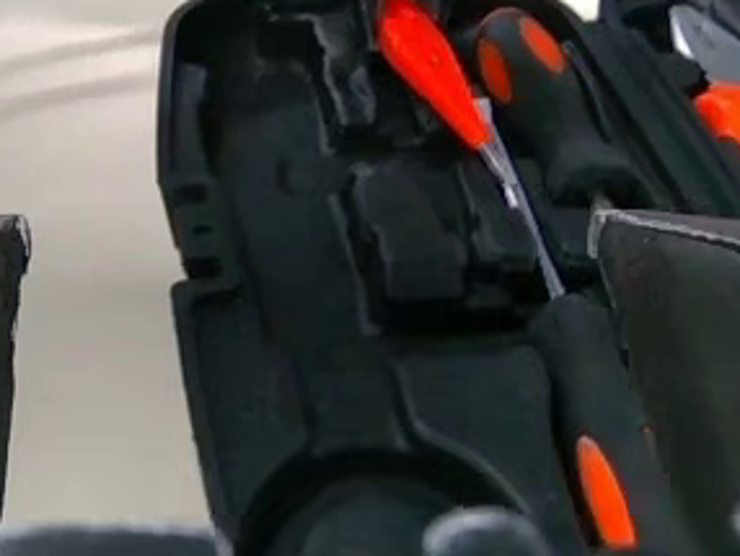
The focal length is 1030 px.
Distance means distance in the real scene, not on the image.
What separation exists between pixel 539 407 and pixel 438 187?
7.9cm

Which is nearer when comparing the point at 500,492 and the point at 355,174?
the point at 500,492

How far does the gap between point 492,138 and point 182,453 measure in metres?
0.132

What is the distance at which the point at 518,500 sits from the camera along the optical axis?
228mm

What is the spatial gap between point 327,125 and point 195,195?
5.2 centimetres

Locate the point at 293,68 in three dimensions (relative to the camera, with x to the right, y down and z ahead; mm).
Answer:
(-26, -70, 338)

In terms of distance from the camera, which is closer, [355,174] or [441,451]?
[441,451]

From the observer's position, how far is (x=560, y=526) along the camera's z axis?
0.225 metres

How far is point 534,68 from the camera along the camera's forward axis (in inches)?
12.99

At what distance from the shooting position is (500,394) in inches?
9.68

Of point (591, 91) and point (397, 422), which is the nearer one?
point (397, 422)

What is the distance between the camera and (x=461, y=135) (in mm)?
309

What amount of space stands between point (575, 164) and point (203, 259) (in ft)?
0.365

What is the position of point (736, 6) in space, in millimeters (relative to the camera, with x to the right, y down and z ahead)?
(130, -98, 379)

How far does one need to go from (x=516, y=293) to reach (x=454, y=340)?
0.87 inches

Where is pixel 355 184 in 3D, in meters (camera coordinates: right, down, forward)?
(-0.005, -0.027, 0.294)

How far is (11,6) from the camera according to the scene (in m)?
0.380

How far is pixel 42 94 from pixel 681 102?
0.688 feet

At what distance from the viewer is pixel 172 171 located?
0.295m

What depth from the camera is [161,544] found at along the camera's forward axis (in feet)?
0.169

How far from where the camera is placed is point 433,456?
233 mm
